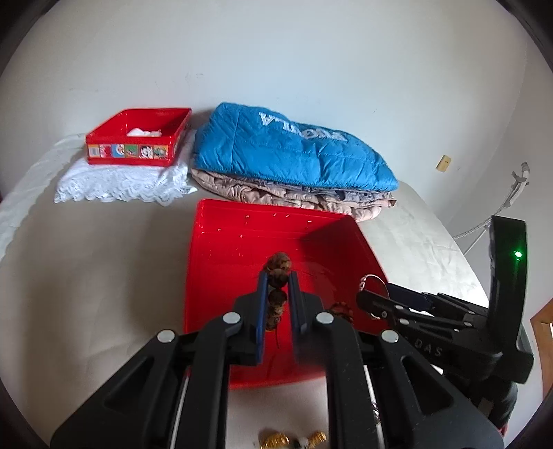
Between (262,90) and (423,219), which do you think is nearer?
(262,90)

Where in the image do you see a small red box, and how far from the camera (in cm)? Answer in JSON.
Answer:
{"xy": [138, 138], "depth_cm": 32.8}

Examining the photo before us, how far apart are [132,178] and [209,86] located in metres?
0.355

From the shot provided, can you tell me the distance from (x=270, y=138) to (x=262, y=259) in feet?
0.783

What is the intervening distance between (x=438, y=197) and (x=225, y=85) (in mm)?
1207

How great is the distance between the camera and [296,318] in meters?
0.083

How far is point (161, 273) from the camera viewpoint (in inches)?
9.70

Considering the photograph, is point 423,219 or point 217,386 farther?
point 423,219

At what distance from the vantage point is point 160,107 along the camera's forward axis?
48.5 cm

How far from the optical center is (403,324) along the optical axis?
10.9cm

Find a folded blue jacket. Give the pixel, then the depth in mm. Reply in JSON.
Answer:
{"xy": [294, 149], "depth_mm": 402}

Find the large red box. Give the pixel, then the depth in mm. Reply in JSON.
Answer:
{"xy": [221, 276], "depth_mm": 274}

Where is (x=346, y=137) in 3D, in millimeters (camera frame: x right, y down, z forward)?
(179, -233, 496)

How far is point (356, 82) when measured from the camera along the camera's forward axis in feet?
1.725

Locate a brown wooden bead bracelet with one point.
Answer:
[277, 273]

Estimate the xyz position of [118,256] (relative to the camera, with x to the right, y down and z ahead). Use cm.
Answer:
(-22.6, 4.2, 23.7)

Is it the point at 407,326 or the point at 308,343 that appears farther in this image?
the point at 407,326

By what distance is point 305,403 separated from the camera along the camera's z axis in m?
0.176

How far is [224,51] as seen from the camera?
16.36 inches

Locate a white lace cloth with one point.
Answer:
(121, 183)

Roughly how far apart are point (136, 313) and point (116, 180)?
0.837ft

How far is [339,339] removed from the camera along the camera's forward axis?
0.066 meters
